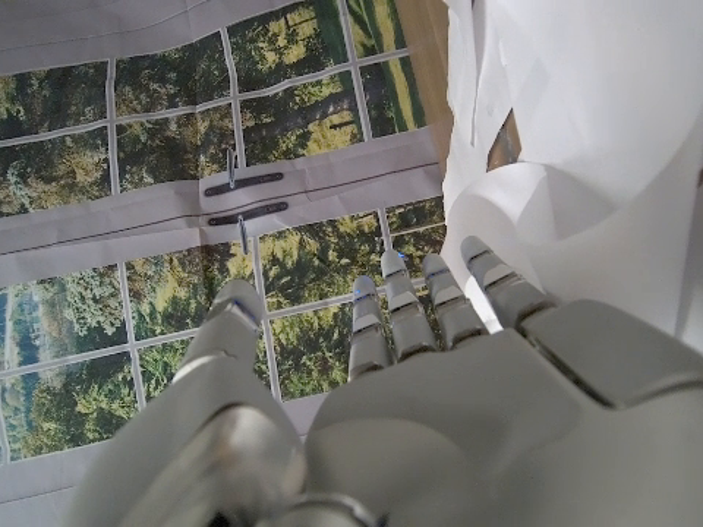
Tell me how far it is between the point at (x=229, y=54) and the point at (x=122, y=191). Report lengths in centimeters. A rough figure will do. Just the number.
26
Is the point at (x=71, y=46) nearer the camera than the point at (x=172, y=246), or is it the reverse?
point at (x=172, y=246)
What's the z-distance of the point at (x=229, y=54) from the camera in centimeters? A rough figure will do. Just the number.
56
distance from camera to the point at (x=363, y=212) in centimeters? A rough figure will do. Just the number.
50
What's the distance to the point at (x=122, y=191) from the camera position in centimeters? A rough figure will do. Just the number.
53
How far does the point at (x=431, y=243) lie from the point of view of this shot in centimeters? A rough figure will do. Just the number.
48
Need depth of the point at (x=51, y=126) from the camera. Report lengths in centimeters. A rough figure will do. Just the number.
56
